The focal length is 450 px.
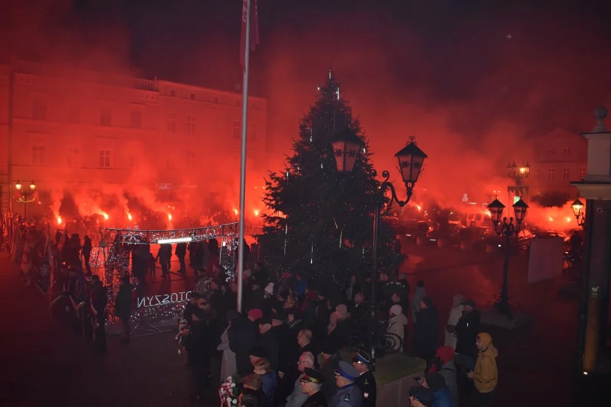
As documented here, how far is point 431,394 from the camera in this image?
3977mm

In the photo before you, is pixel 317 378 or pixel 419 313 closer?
pixel 317 378

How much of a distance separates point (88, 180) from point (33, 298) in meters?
24.9

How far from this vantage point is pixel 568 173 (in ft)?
125

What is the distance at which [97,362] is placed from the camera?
26.0 feet

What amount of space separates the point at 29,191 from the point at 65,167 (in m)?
3.71

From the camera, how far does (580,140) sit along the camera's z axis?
3812cm

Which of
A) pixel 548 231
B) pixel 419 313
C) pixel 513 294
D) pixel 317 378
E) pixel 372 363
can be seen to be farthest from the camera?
pixel 548 231

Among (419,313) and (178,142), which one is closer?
(419,313)

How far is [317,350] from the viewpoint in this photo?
5.69 metres

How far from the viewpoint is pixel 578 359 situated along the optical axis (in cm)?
771

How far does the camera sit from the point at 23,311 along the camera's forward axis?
36.3ft

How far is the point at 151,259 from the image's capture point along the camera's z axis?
15523mm

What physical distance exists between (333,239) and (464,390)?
5182mm

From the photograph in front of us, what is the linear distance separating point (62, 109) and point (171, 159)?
29.6 ft

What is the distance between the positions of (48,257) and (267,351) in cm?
1069

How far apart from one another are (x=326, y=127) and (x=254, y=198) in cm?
2555

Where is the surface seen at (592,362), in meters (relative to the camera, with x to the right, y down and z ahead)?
(4.81, 2.66, 7.59)

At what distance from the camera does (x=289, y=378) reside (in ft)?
20.0

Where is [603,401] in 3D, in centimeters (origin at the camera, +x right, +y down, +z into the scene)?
(441, 294, 672)

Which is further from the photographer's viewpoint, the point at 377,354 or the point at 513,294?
the point at 513,294

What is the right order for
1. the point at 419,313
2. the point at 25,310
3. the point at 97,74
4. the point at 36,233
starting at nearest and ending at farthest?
the point at 419,313, the point at 25,310, the point at 36,233, the point at 97,74

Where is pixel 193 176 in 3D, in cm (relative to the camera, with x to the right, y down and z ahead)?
(-982, -238, 3988)
